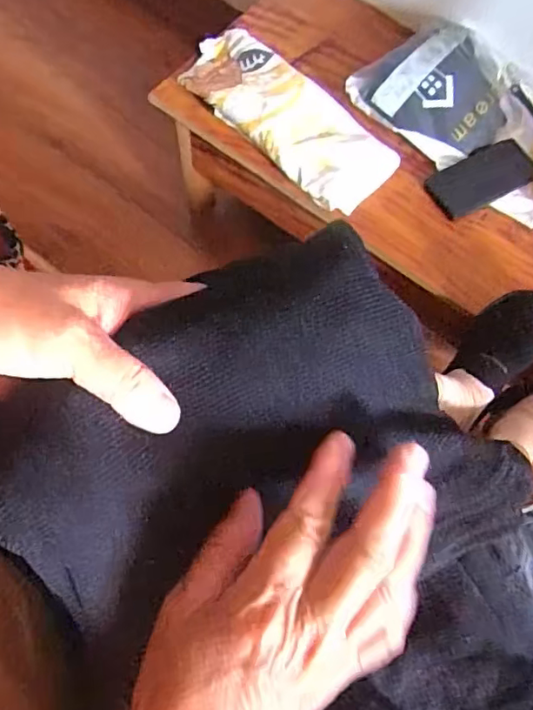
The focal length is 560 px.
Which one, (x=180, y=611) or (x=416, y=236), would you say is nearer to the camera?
(x=180, y=611)

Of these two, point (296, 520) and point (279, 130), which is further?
point (279, 130)

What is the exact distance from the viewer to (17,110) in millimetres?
1219

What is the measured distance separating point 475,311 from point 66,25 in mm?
1257

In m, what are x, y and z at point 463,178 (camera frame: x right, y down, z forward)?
(0.306, -0.274, 0.872)

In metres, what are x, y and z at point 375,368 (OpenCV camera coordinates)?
(0.051, 0.006, 0.264)

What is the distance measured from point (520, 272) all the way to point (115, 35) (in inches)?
46.61

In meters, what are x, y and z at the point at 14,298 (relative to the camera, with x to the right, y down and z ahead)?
(-0.100, -0.022, 0.224)

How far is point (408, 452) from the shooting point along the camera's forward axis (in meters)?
0.240

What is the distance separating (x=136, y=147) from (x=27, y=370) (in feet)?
3.755

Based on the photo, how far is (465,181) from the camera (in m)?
0.871

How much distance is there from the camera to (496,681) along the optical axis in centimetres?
28.6

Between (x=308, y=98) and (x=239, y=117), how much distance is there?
4.25 inches

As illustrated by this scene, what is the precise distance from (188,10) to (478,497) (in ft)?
4.736

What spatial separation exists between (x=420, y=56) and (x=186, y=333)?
861 mm

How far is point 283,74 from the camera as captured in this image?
2.953 ft

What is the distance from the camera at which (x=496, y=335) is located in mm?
737

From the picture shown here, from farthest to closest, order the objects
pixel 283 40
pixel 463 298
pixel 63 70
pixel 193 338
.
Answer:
pixel 63 70, pixel 283 40, pixel 463 298, pixel 193 338

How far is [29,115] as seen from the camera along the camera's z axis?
1222 millimetres

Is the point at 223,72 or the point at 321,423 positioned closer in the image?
the point at 321,423

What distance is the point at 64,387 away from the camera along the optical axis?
238 mm

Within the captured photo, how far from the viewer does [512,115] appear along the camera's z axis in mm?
953

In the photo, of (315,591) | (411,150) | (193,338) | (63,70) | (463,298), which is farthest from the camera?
(63,70)
